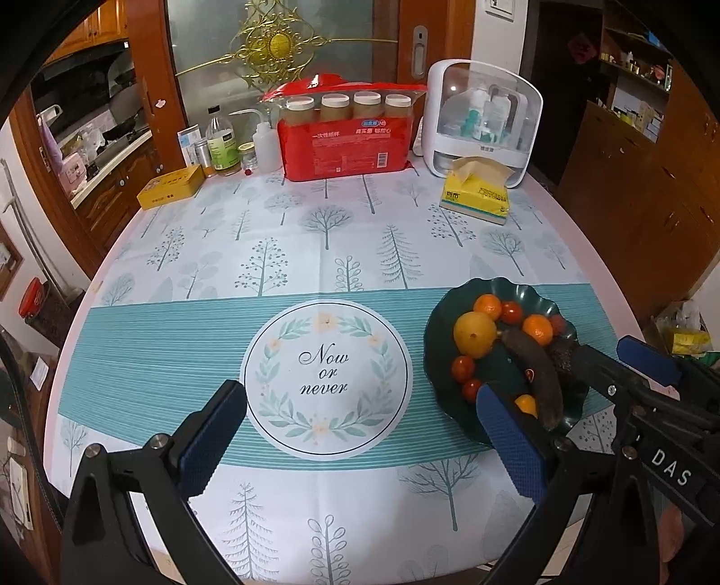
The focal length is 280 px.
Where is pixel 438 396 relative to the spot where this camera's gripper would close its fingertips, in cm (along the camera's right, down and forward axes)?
(8.2, 5.9, 13.4)

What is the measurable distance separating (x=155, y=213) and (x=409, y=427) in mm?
719

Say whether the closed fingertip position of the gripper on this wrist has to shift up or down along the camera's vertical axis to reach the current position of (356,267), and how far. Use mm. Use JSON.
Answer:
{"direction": "up", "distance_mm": 91}

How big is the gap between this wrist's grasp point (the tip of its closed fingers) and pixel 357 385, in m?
0.18

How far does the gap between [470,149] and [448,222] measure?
19.6 cm

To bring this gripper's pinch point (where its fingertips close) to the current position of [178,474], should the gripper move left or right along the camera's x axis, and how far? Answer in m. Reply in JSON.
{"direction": "left", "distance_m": 0.052}

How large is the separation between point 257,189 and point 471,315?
51.9 cm

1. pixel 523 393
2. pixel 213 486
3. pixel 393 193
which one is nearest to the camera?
pixel 213 486

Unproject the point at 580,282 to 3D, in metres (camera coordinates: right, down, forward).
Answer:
(0.416, -0.042, 0.394)

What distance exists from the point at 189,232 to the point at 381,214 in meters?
0.38

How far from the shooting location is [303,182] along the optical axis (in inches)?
22.24

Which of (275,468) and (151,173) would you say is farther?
(151,173)

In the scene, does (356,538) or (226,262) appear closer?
(356,538)

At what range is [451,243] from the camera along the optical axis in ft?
1.45

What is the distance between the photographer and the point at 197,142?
1.777 feet

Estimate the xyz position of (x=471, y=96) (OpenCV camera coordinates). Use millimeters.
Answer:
(253, -466, 450)

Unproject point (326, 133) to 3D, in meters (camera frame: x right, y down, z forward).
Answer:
(-0.064, -0.337, 0.469)

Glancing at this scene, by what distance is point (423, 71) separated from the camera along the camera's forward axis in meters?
0.51

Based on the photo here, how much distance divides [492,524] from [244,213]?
631 mm

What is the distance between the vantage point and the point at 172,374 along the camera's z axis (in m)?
0.30

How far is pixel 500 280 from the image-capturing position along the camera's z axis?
35.7cm

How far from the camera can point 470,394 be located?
0.877ft

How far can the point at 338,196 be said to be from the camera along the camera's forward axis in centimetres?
52.5

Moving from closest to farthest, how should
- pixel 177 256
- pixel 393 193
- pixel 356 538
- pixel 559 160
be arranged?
1. pixel 356 538
2. pixel 177 256
3. pixel 393 193
4. pixel 559 160

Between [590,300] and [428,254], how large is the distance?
0.32m

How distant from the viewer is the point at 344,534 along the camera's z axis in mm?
203
